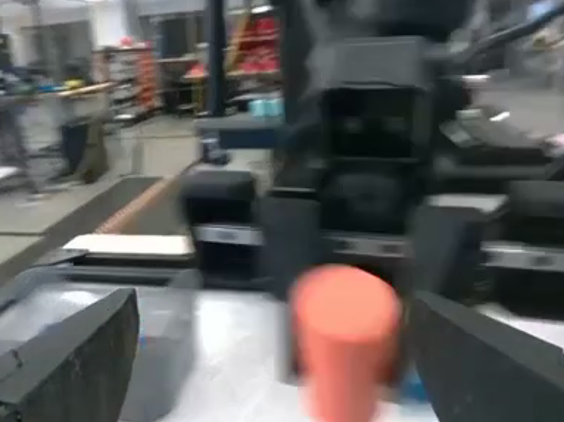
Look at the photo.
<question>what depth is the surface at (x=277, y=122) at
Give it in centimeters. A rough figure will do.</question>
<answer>95</answer>
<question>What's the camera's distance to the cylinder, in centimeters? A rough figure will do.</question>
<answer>14</answer>
